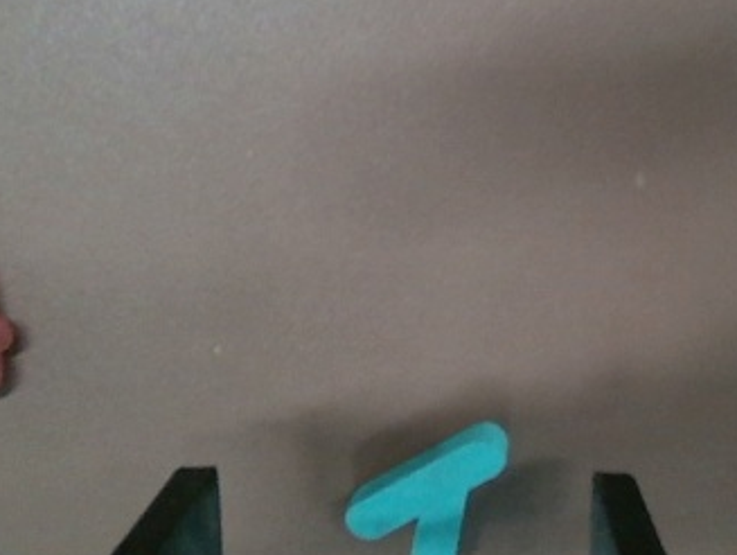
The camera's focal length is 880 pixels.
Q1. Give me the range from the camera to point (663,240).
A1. Maybe 15.4 cm.

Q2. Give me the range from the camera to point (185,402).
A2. Maybe 18.4 cm.

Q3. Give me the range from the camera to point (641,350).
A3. Maybe 16.1 cm.

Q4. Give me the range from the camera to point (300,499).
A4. Maybe 18.7 cm.

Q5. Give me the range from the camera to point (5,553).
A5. Maybe 20.5 cm.

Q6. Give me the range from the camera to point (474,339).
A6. Maybe 16.7 cm.

